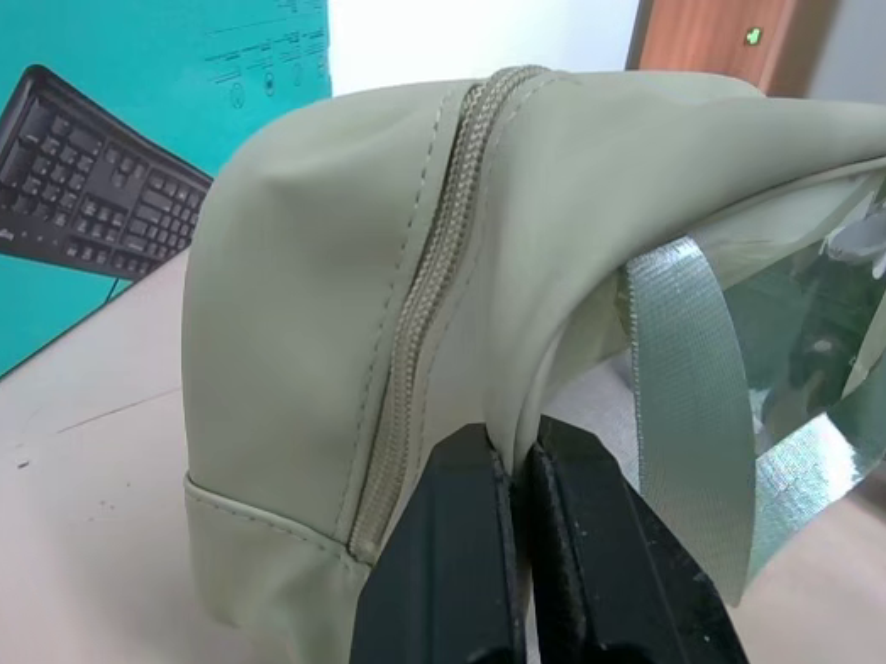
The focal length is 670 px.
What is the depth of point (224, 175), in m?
0.126
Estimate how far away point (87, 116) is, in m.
0.326
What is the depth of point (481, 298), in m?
0.104
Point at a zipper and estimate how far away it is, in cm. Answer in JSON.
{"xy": [443, 253], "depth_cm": 11.2}
